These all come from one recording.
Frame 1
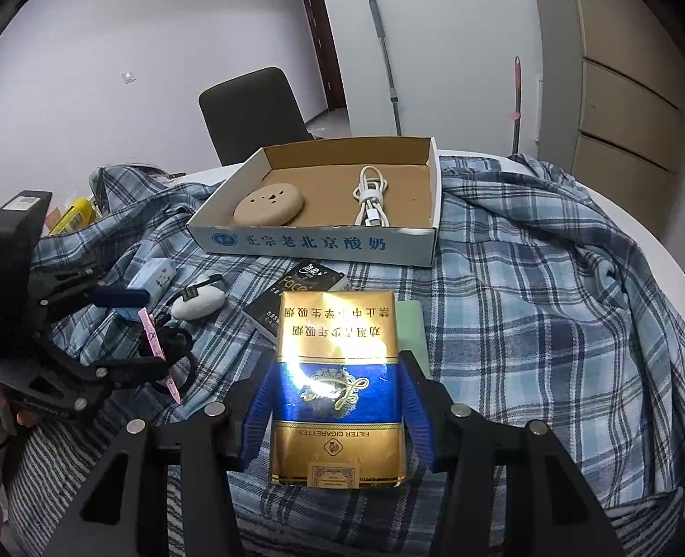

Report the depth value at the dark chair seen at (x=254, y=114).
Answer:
35.1 inches.
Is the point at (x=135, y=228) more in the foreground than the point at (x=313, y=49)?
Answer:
Yes.
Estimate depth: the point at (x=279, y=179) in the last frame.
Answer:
14.2 inches.
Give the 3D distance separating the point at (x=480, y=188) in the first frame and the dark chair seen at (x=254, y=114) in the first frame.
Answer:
37.7 inches.
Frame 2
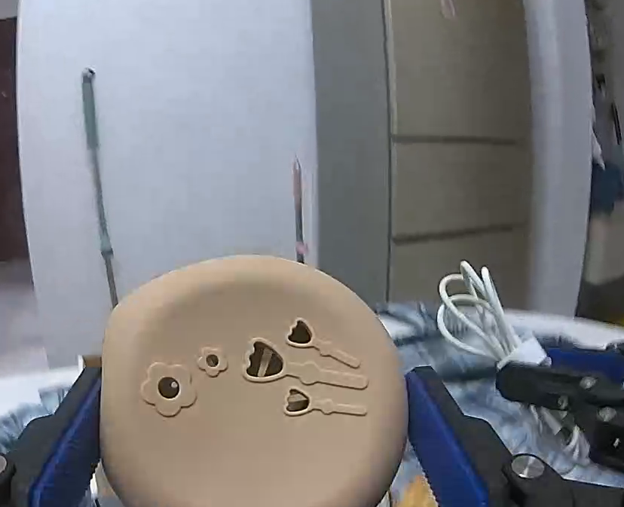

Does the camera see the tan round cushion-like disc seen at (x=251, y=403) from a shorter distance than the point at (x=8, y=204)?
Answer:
Yes.
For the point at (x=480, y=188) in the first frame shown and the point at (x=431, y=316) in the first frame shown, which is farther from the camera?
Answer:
The point at (x=480, y=188) in the first frame shown.
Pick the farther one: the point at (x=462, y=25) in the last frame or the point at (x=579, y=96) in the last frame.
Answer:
The point at (x=579, y=96) in the last frame.
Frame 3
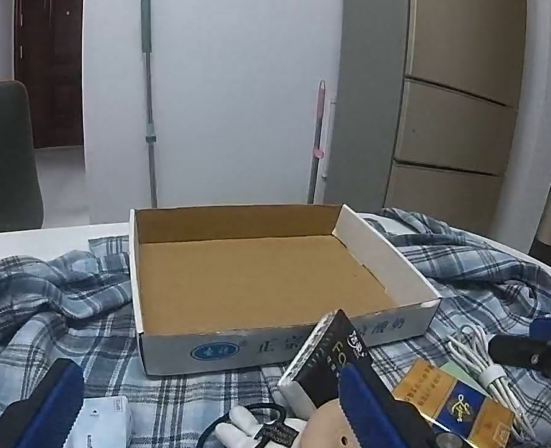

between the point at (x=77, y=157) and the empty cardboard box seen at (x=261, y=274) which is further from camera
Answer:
The point at (x=77, y=157).
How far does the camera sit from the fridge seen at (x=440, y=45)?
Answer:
37.6 inches.
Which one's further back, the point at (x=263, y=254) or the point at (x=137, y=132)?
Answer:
The point at (x=137, y=132).
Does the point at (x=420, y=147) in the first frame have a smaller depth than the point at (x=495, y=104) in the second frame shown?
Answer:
Yes.
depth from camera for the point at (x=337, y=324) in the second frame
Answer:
4.7 inches.
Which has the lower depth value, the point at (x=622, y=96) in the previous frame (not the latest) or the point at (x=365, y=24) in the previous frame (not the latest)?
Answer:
The point at (x=365, y=24) in the previous frame (not the latest).
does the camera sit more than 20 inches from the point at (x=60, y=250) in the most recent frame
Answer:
No.
